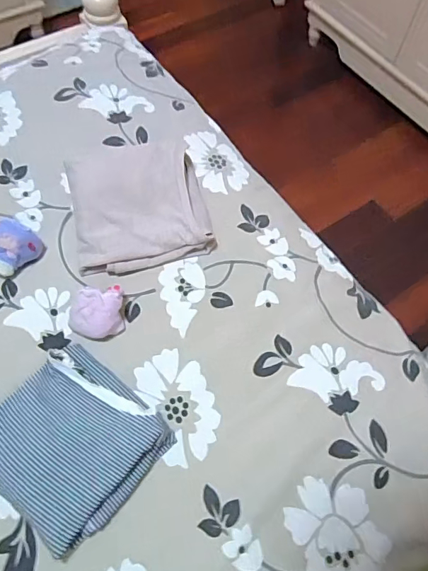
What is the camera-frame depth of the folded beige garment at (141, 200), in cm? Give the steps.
Opposite edges: (73, 222), (201, 189)
Physical size across the line of sight ≈ 19.9 cm
Size in the image = √((201 - 73)² + (222 - 189)²) = 132 px
Focal length ≈ 450 px
Depth = focal length × physical size / size in the image = 450 × 19.9 / 132 = 67.8 cm
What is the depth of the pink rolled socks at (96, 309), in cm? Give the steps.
Opposite edges: (68, 314), (124, 314)
Physical size across the line of sight ≈ 7.8 cm
Size in the image = 124 - 68 = 56 px
Depth = focal length × physical size / size in the image = 450 × 7.8 / 56 = 62.7 cm
